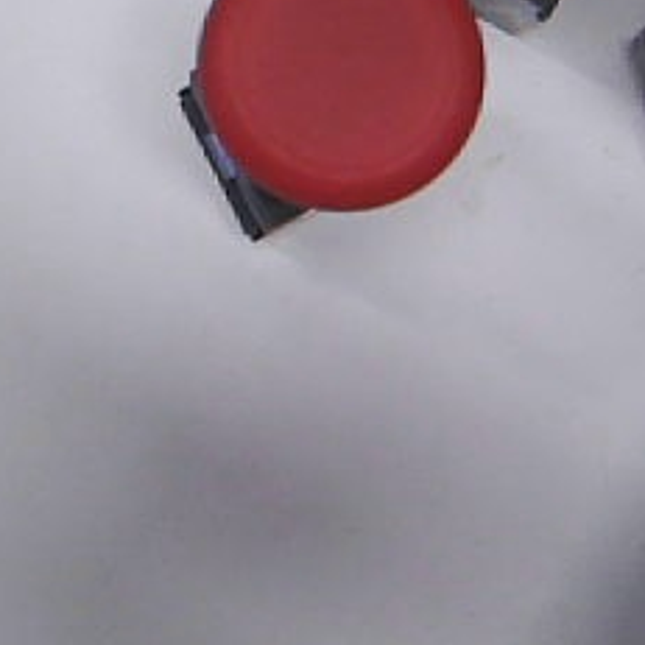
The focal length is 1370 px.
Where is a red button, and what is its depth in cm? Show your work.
Location: (344, 43)
Opposite edges: (199, 67), (481, 67)
Size in the image = 481 - 199 = 282 px
Real size ≈ 3.7 cm
Distance = focal length · real size / size in the image = 1370 · 3.7 / 282 = 18.0 cm
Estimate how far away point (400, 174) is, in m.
0.179
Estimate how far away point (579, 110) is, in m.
0.259
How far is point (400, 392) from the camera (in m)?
0.249
